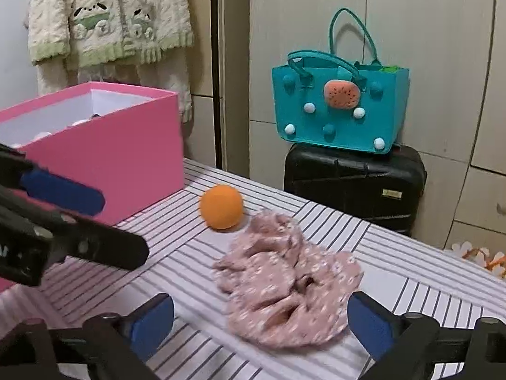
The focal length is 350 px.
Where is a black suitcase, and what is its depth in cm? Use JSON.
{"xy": [353, 182], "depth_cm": 80.7}
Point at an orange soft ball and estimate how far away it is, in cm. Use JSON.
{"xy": [222, 206], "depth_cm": 30.8}
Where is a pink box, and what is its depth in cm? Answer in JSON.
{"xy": [116, 159], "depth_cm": 30.0}
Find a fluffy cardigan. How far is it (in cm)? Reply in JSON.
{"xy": [107, 1], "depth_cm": 81.0}
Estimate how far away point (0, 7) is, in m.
0.950
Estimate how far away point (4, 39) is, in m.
1.045
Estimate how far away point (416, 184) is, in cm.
75.8
